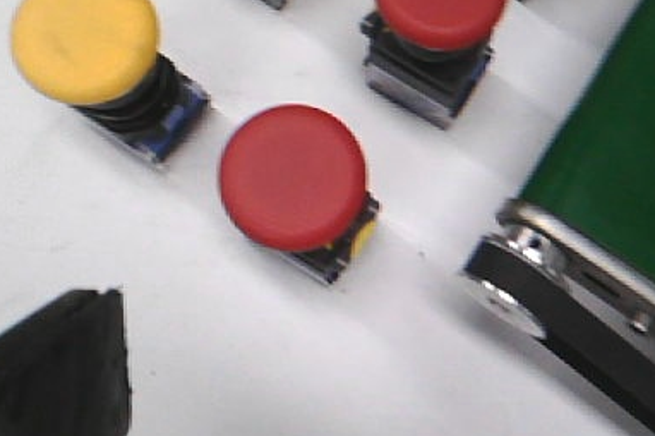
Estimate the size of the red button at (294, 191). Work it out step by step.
Actual span: about 3.8 cm
Edges: (260, 245), (340, 121)
Span in the image = sqrt((340 - 260)^2 + (245 - 121)^2) = 148 px
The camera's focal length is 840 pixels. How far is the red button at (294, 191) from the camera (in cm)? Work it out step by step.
Distance = focal length * actual span / span in the image = 840 * 3.8 / 148 = 21.6 cm
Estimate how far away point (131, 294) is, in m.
0.28
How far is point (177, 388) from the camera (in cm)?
27.3
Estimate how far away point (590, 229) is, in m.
0.22
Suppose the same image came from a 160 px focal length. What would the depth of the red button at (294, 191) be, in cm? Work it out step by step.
Distance = focal length * actual span / span in the image = 160 * 3.8 / 148 = 4.1 cm
